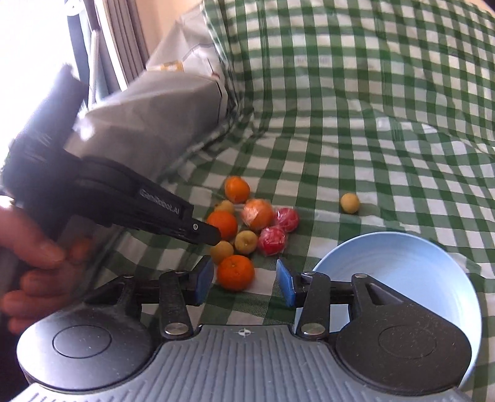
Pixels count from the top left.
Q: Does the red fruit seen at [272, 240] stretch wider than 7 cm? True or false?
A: false
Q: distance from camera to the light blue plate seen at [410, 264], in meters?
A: 0.202 m
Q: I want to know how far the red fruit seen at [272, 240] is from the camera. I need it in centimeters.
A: 24.4 cm
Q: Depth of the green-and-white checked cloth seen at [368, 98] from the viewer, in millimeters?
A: 444 mm
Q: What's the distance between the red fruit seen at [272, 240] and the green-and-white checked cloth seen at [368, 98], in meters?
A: 0.440 m
